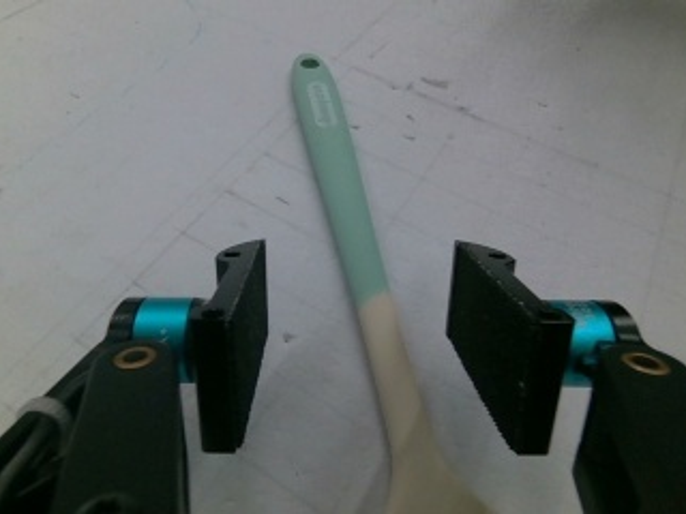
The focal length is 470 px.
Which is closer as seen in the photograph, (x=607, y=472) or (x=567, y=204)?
(x=607, y=472)

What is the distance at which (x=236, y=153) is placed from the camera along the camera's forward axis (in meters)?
0.151

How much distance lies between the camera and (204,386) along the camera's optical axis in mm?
69

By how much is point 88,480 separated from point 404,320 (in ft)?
0.289

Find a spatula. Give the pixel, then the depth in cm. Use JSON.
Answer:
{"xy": [348, 215], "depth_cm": 13.3}

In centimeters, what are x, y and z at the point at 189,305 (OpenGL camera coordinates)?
(-2.5, -0.8, -7.6)

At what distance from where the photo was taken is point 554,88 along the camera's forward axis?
0.621 ft

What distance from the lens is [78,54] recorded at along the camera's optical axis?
0.565 ft

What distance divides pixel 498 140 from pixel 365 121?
47mm

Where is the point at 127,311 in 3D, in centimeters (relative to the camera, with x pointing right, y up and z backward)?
(-3.5, -0.9, -7.4)

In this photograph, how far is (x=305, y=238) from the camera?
0.134 metres

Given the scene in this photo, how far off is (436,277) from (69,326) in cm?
9.6

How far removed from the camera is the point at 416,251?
13.5 centimetres

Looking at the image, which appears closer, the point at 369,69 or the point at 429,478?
the point at 429,478

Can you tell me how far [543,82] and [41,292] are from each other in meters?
0.192

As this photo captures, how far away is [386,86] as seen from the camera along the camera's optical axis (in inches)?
7.07

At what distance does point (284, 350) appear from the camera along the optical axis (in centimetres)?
11.4
